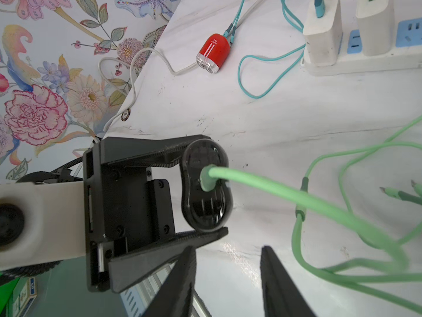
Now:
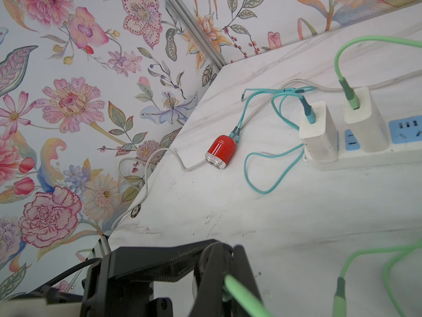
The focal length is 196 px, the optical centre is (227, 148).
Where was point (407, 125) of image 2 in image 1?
[417, 27]
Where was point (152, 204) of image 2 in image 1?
[142, 108]
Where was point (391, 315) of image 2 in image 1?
[348, 191]
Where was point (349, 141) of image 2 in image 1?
[352, 43]
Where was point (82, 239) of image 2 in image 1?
[75, 139]
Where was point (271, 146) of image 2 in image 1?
[268, 48]
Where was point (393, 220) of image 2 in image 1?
[371, 122]
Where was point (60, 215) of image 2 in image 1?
[47, 116]
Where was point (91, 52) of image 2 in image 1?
out of view
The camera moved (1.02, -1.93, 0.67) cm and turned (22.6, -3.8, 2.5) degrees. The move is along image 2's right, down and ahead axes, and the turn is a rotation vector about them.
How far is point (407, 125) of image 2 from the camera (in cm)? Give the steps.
Same point in image 1: (417, 27)
Lens distortion: small, but non-square pixels can throw off triangulation
Depth ~ 23.4 cm
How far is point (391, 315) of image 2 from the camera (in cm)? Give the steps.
Same point in image 1: (348, 191)
Lens distortion: small, but non-square pixels can throw off triangulation
Depth ~ 17.9 cm
